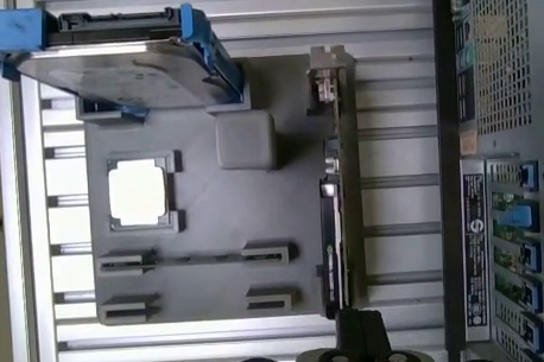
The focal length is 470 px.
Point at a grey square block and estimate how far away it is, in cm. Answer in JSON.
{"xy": [245, 134], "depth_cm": 23.4}
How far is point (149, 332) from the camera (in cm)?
38.1
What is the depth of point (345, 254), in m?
0.303
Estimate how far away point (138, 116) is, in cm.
36.4
